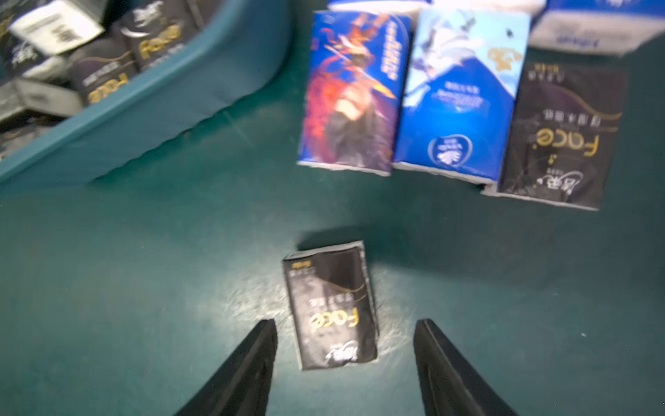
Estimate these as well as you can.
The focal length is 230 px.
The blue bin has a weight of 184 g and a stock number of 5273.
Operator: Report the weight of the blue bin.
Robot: 184 g
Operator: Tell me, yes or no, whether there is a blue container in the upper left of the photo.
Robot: Yes, a blue container is in the upper left.
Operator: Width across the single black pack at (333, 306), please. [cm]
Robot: 4.9
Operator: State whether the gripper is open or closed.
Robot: It is open.
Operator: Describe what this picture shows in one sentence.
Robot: A gripper is over a dark green surface with a small black pack near its fingers, more black and blue packs at the upper right, and a blue bin holding items at the upper left.
